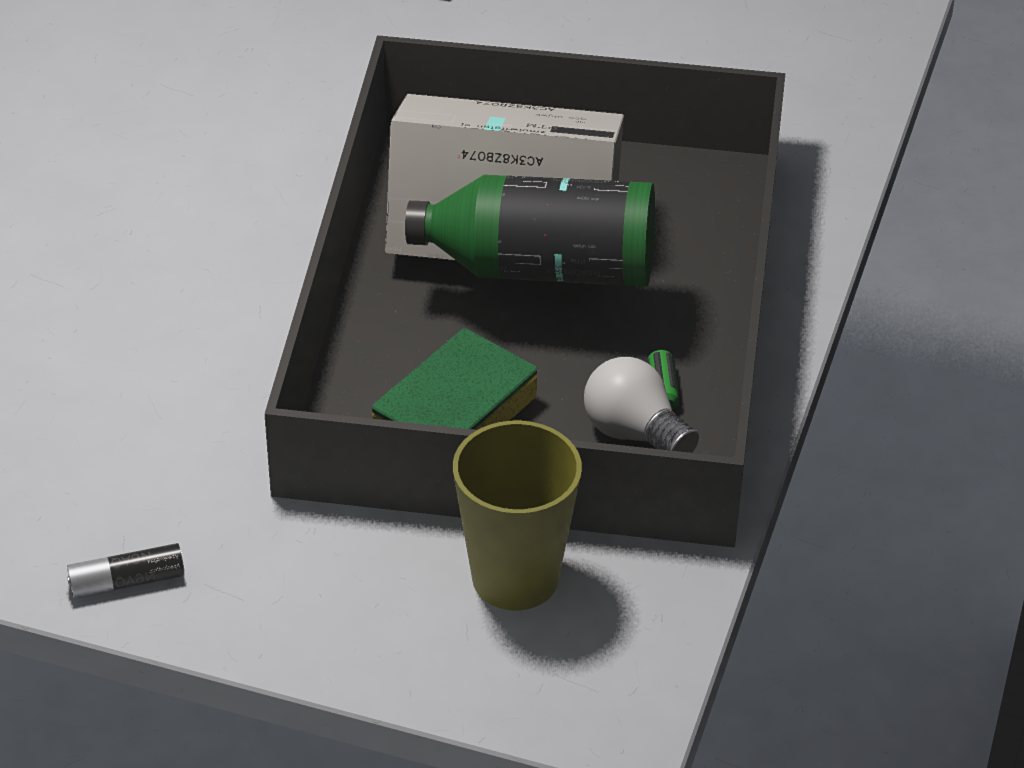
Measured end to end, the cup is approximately 0.1 m.
